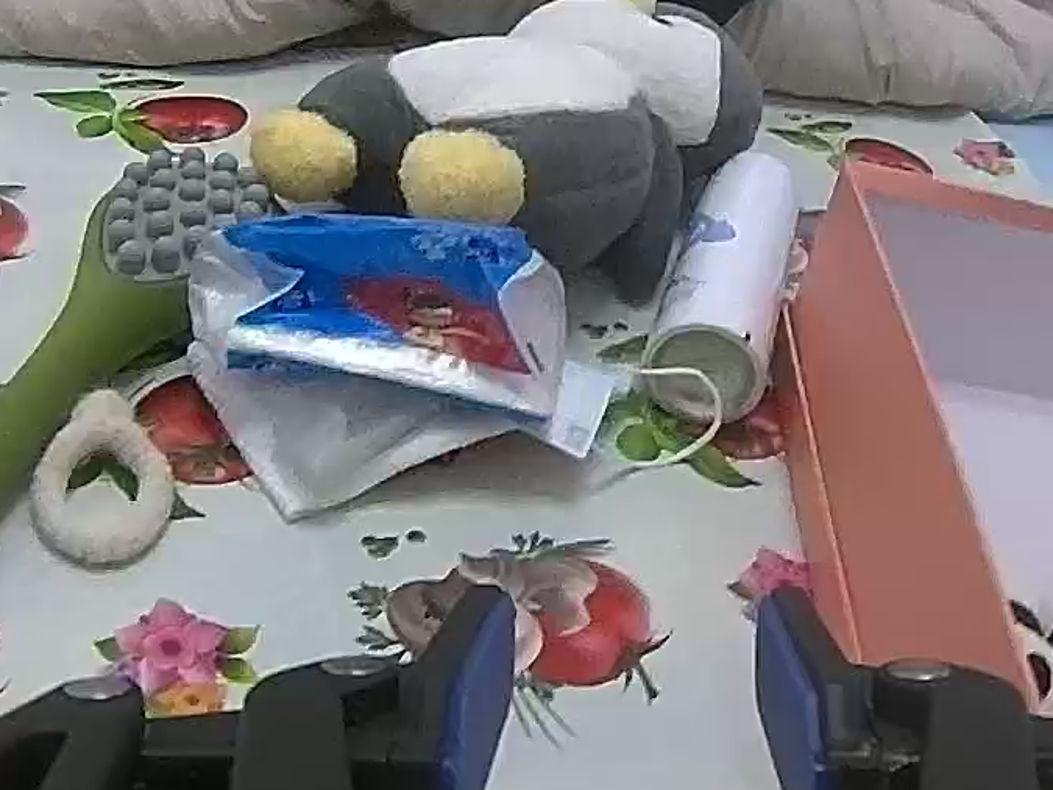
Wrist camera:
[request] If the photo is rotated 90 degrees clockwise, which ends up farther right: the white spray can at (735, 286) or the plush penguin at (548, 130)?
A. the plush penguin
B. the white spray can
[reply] A
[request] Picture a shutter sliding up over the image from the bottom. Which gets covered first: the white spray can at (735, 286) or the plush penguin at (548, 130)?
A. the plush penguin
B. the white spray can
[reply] B
